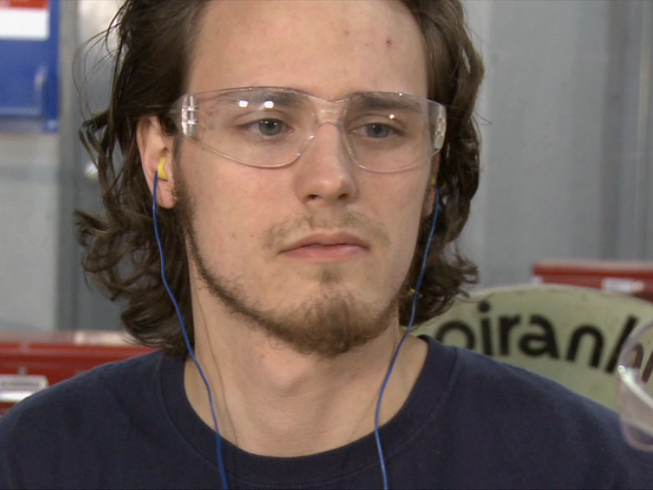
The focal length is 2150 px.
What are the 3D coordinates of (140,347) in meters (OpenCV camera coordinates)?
(-0.37, 0.21, 4.29)

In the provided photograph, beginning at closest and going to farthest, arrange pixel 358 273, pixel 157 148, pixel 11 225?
pixel 358 273 < pixel 157 148 < pixel 11 225

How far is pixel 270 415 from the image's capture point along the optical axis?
309cm

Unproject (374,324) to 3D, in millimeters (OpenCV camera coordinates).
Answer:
(67, 109, 2963)

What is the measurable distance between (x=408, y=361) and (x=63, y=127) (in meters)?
4.84

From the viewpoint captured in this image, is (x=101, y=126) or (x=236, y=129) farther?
(x=101, y=126)

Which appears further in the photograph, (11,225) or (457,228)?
(11,225)

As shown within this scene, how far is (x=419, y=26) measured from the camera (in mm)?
3320

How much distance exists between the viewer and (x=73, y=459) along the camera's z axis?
312 centimetres

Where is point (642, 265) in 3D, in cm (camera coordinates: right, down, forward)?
(83, 6, 567)

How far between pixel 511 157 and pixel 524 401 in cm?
544

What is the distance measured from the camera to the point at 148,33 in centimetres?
363

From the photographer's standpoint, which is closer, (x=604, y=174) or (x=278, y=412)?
(x=278, y=412)

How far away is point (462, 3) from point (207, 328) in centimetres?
80

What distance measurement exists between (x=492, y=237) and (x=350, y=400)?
552 cm

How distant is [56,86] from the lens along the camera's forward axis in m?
7.71

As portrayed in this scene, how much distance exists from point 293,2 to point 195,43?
302 mm

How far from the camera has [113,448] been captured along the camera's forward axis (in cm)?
311

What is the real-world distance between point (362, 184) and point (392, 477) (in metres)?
0.41

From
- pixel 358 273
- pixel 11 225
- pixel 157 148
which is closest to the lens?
pixel 358 273

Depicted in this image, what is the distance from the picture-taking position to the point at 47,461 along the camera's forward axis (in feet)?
10.3

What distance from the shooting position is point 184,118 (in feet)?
10.6

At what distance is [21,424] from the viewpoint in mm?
3273
